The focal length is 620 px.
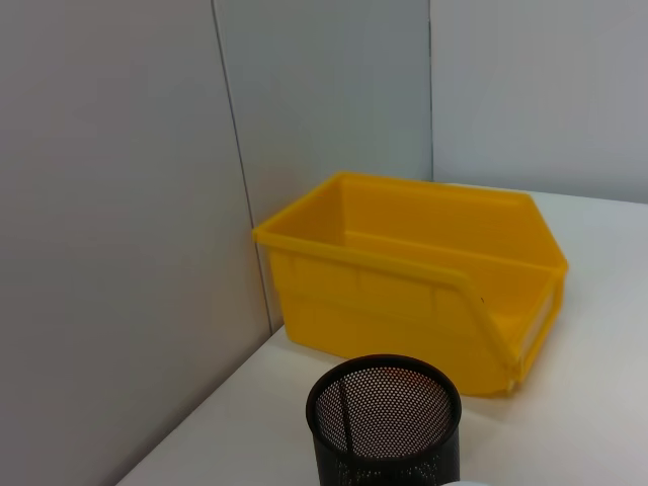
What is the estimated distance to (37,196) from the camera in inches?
14.12

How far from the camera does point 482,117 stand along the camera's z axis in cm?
81.0

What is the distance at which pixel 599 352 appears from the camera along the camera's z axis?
0.502 meters

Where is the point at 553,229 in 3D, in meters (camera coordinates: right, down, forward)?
(0.264, -0.018, 0.695)

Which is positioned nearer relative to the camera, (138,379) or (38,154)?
(38,154)

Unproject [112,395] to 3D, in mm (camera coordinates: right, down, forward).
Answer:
(-142, 104, 433)

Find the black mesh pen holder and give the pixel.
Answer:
(385, 415)

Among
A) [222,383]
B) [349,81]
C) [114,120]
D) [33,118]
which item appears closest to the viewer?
[33,118]

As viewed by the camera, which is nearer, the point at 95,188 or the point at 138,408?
the point at 95,188

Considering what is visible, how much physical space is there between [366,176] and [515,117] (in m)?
0.316

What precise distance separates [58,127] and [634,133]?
64.5cm

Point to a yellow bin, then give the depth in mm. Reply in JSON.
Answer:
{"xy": [405, 274], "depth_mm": 434}

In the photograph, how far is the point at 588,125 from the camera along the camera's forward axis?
0.753 metres

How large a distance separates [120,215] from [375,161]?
1.221 feet

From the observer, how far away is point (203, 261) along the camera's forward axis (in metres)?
0.489

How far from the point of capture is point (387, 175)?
75.1cm

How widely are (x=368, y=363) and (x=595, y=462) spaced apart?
0.567ft

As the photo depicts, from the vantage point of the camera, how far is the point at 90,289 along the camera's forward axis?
401 mm

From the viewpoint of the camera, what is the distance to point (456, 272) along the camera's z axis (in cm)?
40.6
